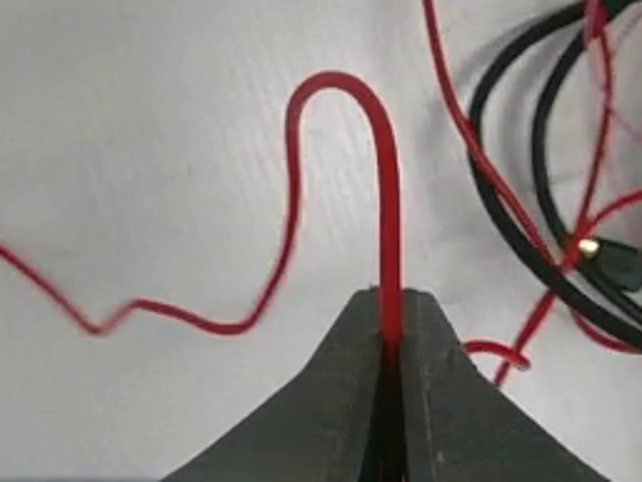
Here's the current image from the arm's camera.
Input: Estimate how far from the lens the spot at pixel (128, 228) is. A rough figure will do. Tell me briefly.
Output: 299mm from the camera.
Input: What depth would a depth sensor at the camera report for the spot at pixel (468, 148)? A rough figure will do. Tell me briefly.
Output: Estimated at 306mm.
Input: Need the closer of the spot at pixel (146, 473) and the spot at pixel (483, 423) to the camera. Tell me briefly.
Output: The spot at pixel (483, 423) is in front.
